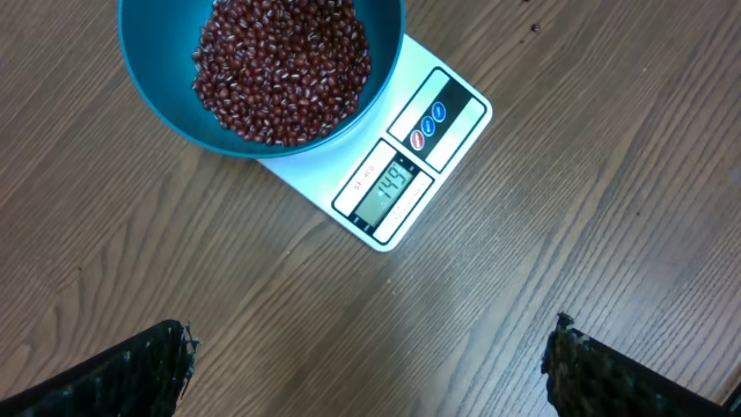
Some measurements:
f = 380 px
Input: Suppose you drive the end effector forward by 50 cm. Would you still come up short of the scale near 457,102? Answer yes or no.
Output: No
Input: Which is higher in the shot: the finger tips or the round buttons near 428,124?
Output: The round buttons near 428,124
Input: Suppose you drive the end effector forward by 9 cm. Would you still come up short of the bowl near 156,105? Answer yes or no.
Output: Yes
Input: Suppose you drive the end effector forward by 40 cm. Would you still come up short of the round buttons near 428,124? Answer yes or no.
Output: No
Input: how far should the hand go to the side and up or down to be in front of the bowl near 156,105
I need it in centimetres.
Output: 12.5 cm to the left; 3.1 cm up
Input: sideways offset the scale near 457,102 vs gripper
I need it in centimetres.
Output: 6.9 cm to the right
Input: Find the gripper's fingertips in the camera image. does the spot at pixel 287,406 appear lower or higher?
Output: Lower
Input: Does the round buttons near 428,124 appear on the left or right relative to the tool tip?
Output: Right
